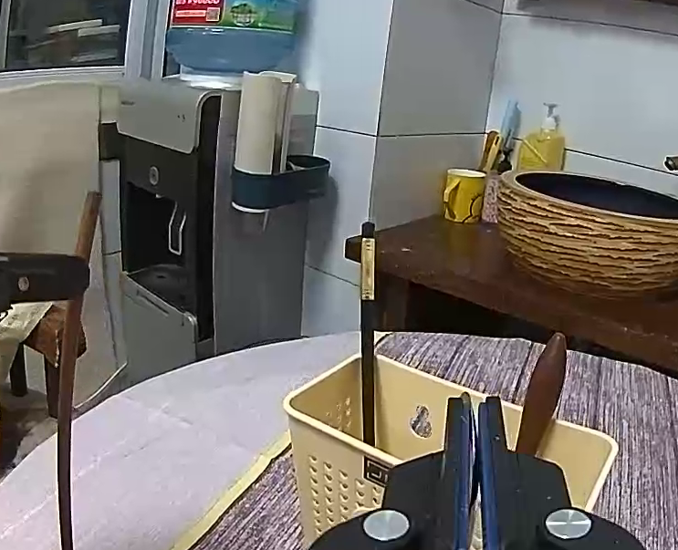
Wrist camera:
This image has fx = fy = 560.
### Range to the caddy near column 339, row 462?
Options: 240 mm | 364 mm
240 mm

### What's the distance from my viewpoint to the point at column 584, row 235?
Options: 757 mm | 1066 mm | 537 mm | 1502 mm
757 mm

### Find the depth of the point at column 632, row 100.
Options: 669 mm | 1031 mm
1031 mm

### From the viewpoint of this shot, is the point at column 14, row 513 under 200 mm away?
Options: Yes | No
No

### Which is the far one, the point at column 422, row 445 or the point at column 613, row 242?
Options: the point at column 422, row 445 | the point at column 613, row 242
the point at column 613, row 242

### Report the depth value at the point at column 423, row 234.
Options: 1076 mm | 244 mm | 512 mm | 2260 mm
1076 mm

